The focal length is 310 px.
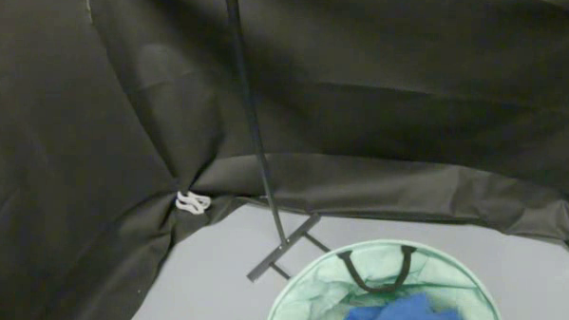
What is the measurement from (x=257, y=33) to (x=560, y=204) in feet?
3.159

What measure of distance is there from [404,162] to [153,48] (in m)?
0.720

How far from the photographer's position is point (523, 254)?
0.660 meters

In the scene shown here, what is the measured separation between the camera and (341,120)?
0.683 metres

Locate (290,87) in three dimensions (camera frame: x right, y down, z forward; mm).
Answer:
(7, -182, 657)

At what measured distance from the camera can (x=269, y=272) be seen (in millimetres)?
808

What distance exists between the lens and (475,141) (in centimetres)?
61.0

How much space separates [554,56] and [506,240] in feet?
2.105

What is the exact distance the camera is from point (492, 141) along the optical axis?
1.940ft

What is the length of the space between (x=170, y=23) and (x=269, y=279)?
78.9 centimetres

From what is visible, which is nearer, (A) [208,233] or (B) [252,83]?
(B) [252,83]

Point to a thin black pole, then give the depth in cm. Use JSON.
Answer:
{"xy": [240, 63], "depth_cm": 47.7}

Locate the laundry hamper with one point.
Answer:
(293, 312)

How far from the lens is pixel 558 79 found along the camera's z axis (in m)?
0.420

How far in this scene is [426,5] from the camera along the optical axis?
1.438ft

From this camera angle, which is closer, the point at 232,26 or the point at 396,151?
the point at 232,26

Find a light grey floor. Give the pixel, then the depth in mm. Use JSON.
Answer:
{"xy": [198, 304], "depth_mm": 777}

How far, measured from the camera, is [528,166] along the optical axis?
0.593 metres

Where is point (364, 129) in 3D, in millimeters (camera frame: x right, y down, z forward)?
(180, -83, 682)

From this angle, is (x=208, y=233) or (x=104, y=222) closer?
(x=104, y=222)
